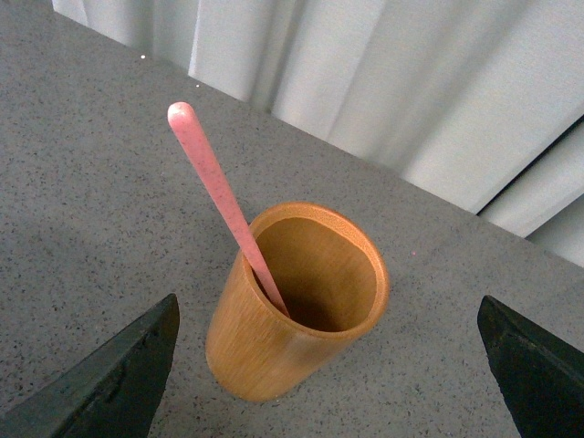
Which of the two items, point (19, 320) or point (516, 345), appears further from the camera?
point (19, 320)

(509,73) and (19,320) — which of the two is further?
(509,73)

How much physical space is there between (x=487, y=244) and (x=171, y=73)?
455 millimetres

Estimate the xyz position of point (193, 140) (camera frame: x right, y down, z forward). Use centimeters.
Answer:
(-2.9, -2.5, 10.8)

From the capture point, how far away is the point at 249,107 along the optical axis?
1.535 feet

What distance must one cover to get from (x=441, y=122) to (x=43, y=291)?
0.427m

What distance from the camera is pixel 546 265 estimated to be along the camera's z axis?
46.4cm

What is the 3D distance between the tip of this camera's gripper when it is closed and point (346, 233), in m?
0.113

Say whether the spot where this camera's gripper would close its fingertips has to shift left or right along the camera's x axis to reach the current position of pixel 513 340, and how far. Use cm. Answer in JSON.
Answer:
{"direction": "right", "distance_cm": 4.4}

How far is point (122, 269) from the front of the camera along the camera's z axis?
286 millimetres

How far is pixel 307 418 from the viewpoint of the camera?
0.263 metres

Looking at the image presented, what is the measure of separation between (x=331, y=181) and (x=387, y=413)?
0.818ft

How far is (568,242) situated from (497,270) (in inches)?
5.76

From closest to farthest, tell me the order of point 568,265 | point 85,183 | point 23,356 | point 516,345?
point 516,345 < point 23,356 < point 85,183 < point 568,265

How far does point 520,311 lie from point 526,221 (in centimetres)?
13.2

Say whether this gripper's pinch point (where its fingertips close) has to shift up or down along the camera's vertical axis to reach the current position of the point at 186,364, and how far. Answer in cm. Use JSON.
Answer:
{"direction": "down", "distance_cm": 7.8}

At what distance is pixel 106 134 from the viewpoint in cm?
36.6

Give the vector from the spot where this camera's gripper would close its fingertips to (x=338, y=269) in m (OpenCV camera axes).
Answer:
(0.020, 0.006, 0.128)

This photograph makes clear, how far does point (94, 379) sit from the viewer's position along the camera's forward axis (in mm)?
68

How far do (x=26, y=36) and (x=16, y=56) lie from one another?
43 millimetres

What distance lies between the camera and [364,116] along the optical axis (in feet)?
1.452

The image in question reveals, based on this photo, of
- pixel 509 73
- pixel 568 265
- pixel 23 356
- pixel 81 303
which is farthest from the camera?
pixel 568 265

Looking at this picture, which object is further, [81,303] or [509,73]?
[509,73]

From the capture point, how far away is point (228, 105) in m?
0.456

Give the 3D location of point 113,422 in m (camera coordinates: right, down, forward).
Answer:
(-0.035, 0.039, 0.071)

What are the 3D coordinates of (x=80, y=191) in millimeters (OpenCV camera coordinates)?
(-187, -29, 317)

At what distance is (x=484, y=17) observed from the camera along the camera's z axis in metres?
0.357
